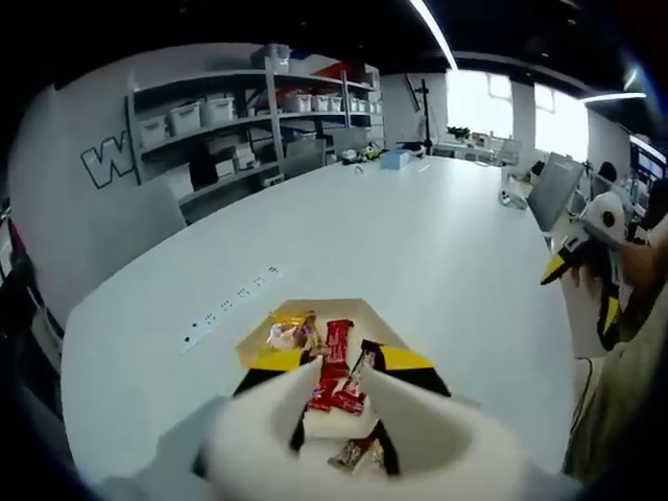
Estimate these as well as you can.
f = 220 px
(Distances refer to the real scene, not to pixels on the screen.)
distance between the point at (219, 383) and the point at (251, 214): 0.63 m
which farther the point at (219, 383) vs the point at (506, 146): The point at (506, 146)
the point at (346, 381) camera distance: 0.22 m
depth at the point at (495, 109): 3.22 m
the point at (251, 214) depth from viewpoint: 0.75 m
